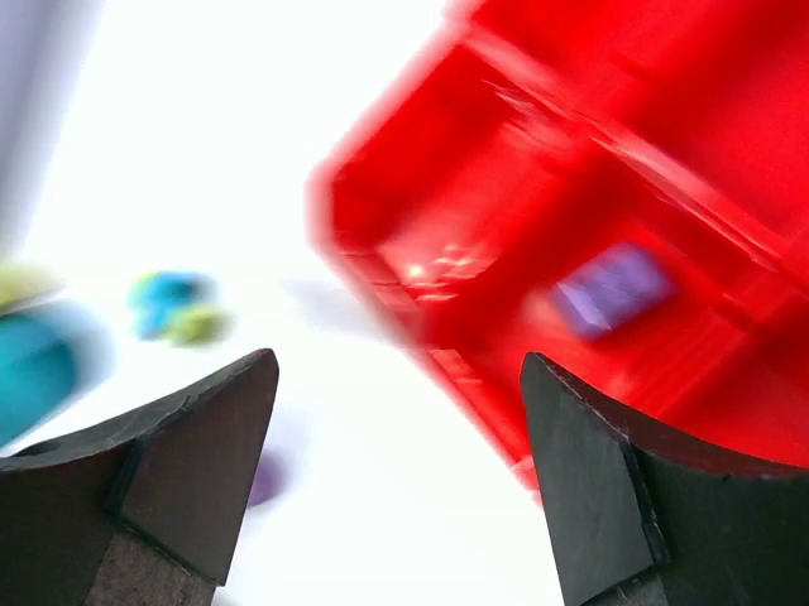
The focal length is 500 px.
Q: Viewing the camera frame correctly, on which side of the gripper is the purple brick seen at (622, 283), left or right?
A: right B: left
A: A
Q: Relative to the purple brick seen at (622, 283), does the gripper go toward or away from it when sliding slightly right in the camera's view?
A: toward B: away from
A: A
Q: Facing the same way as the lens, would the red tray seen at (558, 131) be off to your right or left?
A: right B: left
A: A
